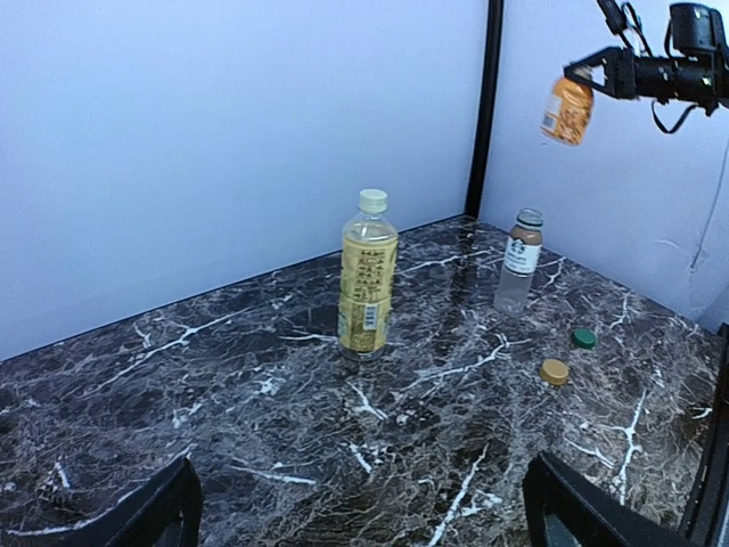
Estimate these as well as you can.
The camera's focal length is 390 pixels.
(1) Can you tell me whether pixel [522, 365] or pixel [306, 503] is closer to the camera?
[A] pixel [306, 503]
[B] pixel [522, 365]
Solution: A
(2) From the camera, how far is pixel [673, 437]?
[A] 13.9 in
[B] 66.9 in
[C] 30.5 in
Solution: A
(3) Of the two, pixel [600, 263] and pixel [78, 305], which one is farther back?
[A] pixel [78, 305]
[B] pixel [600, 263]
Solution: B
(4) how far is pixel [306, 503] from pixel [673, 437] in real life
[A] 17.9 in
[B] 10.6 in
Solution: A
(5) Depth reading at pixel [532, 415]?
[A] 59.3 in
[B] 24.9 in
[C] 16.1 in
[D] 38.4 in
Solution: C
